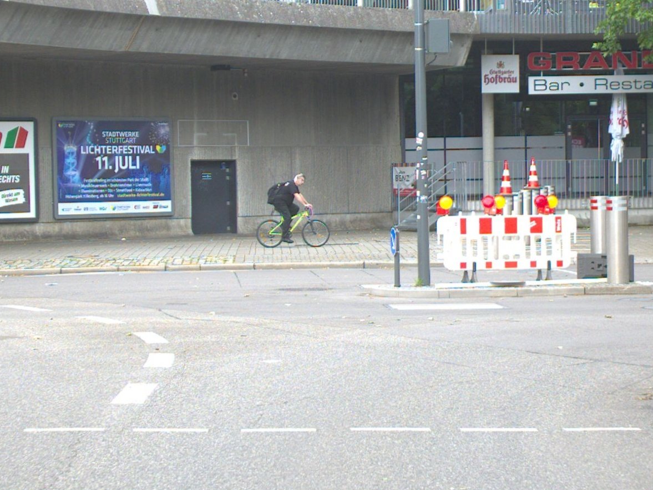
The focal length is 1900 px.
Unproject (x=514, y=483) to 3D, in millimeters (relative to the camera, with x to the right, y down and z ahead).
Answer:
(1021, 1287, 10344)

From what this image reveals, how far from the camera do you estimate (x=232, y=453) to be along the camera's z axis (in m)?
11.5

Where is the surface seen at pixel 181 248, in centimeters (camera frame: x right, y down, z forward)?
(-356, 8, 4679)

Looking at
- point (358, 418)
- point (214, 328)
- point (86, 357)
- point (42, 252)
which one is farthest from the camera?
point (42, 252)

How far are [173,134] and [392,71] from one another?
7.00m

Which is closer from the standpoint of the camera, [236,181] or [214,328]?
[214,328]

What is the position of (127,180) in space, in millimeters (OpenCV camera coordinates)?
(-5456, -1754, 52240)

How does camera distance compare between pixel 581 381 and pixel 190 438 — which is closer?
pixel 190 438

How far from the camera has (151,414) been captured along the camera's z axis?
1337cm

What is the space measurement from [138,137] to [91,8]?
24.2 ft

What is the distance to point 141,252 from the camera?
4443 cm

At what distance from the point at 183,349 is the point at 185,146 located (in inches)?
1367

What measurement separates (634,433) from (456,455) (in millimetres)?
1571

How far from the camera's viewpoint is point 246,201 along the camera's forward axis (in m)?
55.2

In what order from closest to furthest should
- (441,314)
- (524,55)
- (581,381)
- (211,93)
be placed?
(581,381)
(441,314)
(211,93)
(524,55)

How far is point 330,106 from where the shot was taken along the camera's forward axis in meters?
56.4

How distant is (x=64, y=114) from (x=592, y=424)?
39632 mm

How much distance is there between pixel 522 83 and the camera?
55.6m

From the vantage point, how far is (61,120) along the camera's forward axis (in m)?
51.3

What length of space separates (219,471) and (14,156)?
1595 inches

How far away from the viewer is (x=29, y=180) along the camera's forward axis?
5053cm

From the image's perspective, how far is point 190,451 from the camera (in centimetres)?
1148

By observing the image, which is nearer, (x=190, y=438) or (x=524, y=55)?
(x=190, y=438)
